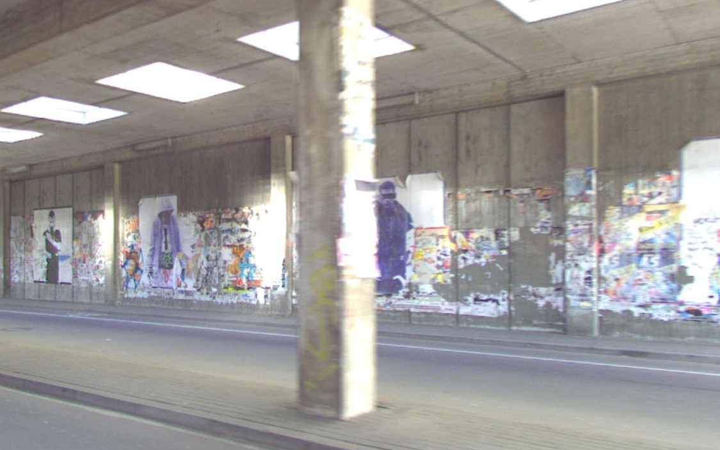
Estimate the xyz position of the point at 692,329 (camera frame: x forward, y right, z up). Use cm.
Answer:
(1159, 549, -172)

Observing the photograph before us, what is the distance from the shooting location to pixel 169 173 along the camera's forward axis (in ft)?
61.2

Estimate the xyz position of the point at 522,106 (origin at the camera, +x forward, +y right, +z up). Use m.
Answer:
(13.30, 3.13, 2.25)

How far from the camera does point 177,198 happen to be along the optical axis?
18.4 metres

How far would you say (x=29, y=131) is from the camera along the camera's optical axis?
16.0m

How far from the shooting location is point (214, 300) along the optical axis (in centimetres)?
1746

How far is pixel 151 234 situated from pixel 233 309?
401 cm

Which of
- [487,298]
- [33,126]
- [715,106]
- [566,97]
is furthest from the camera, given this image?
[33,126]

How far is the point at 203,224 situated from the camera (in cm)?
1784

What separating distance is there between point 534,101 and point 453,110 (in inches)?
62.5

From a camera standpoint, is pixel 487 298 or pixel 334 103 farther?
pixel 487 298

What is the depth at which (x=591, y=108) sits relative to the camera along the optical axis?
40.5 ft

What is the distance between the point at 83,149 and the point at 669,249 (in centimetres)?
1582

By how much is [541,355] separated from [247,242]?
8612 mm

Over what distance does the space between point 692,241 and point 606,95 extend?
290 cm

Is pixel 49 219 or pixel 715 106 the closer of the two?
pixel 715 106

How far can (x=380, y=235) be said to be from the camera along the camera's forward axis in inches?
224

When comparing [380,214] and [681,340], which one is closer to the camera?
[380,214]

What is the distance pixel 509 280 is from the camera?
43.5 ft

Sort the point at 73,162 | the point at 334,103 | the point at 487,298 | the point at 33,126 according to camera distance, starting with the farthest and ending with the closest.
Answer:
the point at 73,162, the point at 33,126, the point at 487,298, the point at 334,103

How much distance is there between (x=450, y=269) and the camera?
1392 cm

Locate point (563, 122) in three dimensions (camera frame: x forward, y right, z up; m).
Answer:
(12.84, 3.77, 1.87)

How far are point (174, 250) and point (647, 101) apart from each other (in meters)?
12.5
